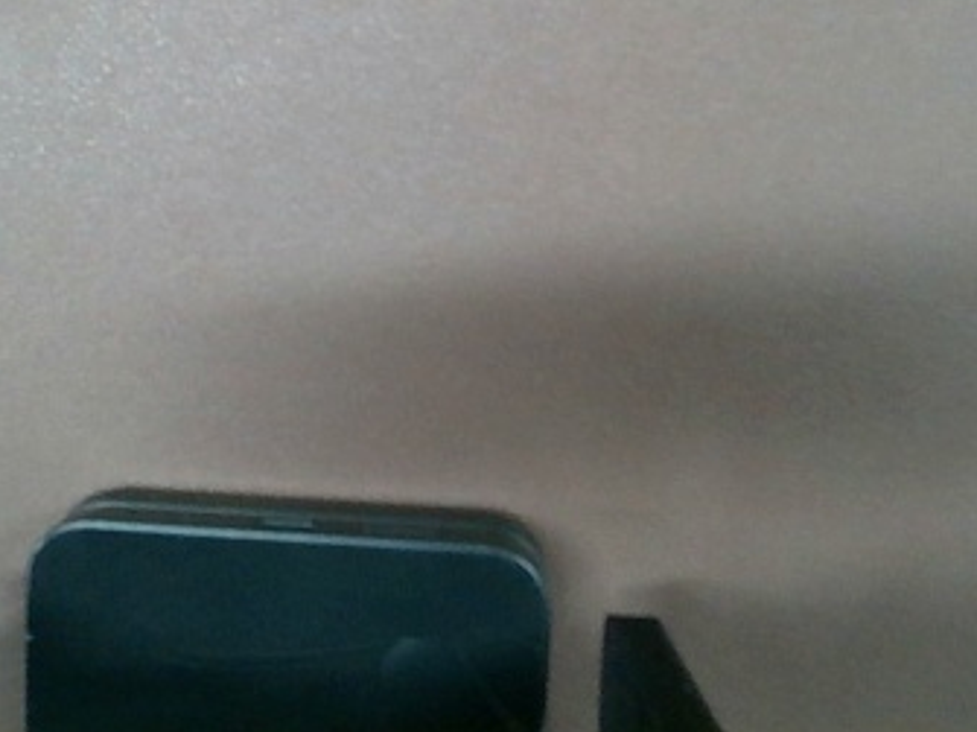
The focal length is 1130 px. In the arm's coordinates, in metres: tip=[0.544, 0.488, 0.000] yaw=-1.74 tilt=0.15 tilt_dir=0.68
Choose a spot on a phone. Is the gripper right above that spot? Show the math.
Phone: at (284, 713)
Where the gripper would land: (280, 642)
Gap right in the image: about 0.002 m
Gap up in the image: about -0.007 m
Image right, in the arm's axes = (cos(yaw), sin(yaw)) = (cos(-1.74), sin(-1.74)) = (-0.168, -0.986)
Image up, in the arm's axes = (-sin(yaw), cos(yaw)) = (0.986, -0.168)
Move = gap right * image right + gap up * image up = 0.002 * (-0.168, -0.986) + (-0.007) * (0.986, -0.168) = (-0.007, -0.001) m
Target = tip + move = (0.544, 0.488) + (-0.007, -0.001) = (0.537, 0.487) m
Distance to move = sqrt((-0.007)^2 + (-0.001)^2) = 0.007 m
Lined up (within 0.02 m)? 0.007 < 0.02, so yes
